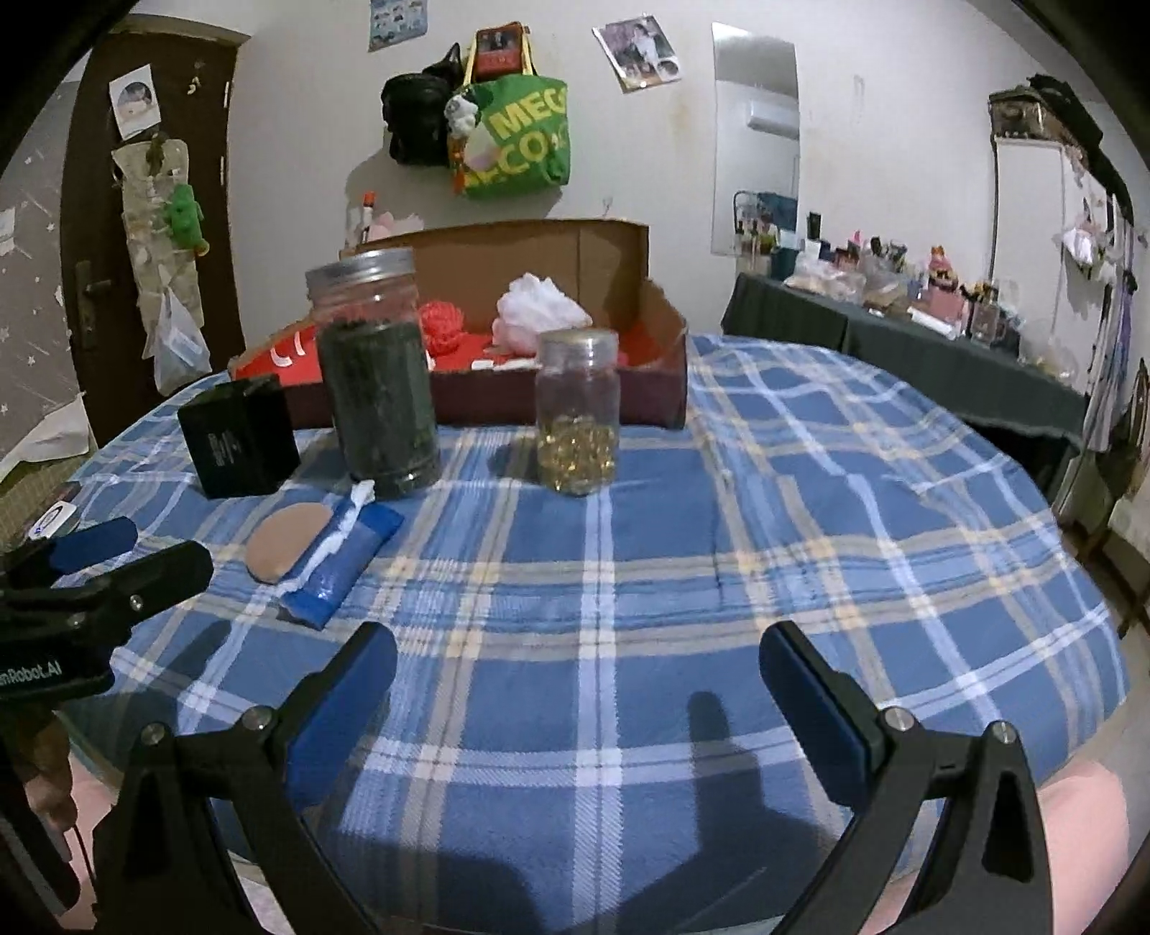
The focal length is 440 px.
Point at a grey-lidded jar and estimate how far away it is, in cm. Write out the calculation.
Pixel: (576, 381)
Edges: (577, 329), (577, 495)
Size in pixels = 495 - 329 = 166 px
Actual size ~ 8.2 cm
Distance from the camera = focal length * actual size / size in pixels = 440 * 8.2 / 166 = 21.7 cm
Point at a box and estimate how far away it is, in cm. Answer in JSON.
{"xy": [596, 261], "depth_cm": 44.8}
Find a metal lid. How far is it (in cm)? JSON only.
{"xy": [381, 264], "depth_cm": 16.2}
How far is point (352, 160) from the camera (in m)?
0.978
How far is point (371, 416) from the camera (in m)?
0.196
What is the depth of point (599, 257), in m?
0.445
